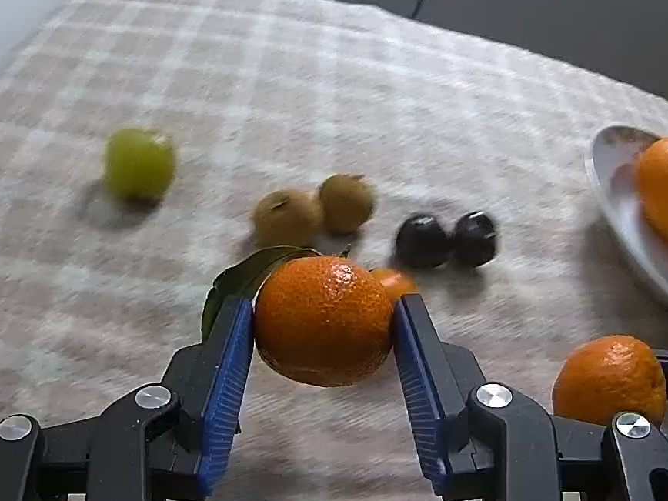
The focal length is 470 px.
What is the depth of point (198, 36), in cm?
30.3
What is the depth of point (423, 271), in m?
0.20
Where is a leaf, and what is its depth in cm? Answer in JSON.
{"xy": [240, 279], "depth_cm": 12.6}
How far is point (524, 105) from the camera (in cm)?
33.0
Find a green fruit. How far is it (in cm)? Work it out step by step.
Position in the image: (141, 161)
Edge pixels: (136, 198), (143, 129)
Apparent size = √((143 − 136)² + (198 − 129)²) = 69 px
True size ≈ 3.0 cm
Depth = focal length × true size / apparent size = 470 × 3.0 / 69 = 20.4 cm
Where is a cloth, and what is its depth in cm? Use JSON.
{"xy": [9, 293], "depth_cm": 15.2}
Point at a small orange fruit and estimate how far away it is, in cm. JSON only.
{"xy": [322, 311], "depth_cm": 11.0}
